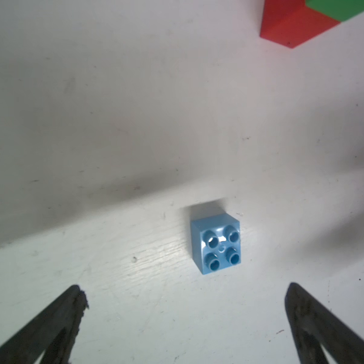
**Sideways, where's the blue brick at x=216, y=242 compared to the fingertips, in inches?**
0.8 inches right

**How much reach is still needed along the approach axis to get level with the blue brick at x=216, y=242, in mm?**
45 millimeters

